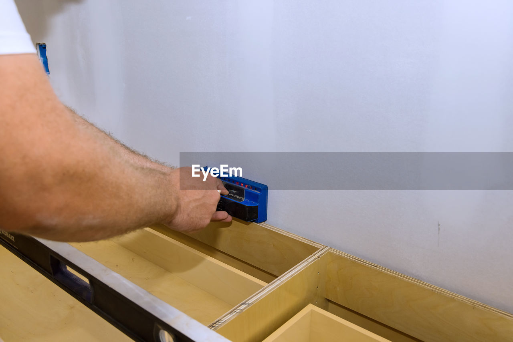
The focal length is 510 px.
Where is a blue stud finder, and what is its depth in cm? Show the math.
Pixel: (244, 199)
Edge pixels: (217, 177), (267, 214)
Span in the image = √((267 − 217)² + (214 − 177)²) = 62 px
Real span ≈ 11.0 cm
Distance from the camera = focal length × real span / span in the image = 510 × 11.0 / 62 = 90.5 cm
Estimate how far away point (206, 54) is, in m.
0.91
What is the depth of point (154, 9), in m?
0.97
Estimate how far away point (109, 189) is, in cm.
51.9
